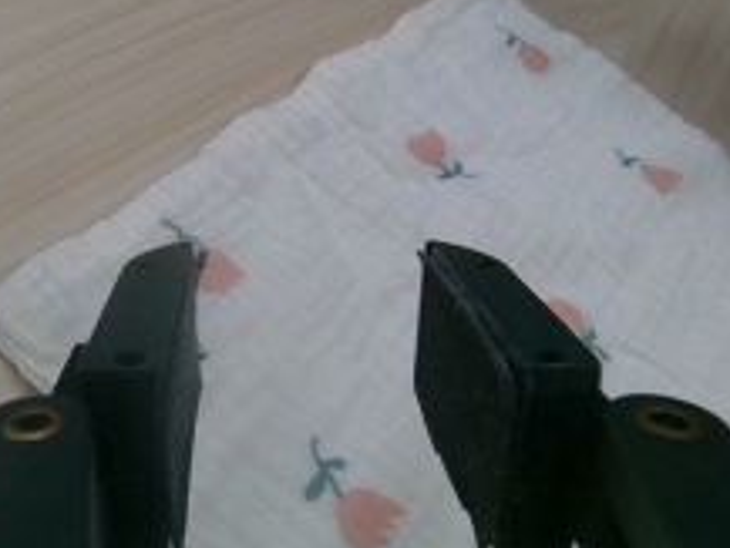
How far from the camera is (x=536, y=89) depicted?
31.5cm

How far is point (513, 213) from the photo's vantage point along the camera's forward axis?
25.8cm

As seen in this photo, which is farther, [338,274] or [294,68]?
[294,68]

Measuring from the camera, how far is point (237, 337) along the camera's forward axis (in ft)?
0.62

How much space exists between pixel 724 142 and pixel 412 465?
0.775ft

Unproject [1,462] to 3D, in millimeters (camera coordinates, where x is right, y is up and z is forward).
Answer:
(-31, -16, 59)

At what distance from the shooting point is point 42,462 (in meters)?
0.06

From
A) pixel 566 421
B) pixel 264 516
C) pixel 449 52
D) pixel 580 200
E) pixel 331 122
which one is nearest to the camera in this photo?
pixel 566 421

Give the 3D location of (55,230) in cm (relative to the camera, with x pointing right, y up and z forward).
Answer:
(-8.4, 1.2, 18.6)

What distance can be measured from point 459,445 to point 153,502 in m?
0.04

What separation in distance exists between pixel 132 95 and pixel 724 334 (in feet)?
0.68

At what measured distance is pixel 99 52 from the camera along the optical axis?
9.13 inches

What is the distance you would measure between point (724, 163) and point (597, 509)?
293 mm

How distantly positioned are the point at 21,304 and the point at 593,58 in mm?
279

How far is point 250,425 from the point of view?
0.17 m

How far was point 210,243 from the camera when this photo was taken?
203 mm

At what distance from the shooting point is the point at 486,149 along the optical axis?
0.27 meters

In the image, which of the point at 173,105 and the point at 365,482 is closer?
the point at 365,482

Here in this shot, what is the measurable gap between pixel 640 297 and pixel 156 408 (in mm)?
217

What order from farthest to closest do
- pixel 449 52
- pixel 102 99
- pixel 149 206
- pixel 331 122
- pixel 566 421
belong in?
pixel 449 52, pixel 331 122, pixel 102 99, pixel 149 206, pixel 566 421

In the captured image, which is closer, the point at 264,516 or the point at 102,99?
the point at 264,516

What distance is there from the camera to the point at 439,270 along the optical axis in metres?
0.10

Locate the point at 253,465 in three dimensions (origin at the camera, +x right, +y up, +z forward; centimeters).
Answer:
(-2.6, -4.5, 16.9)
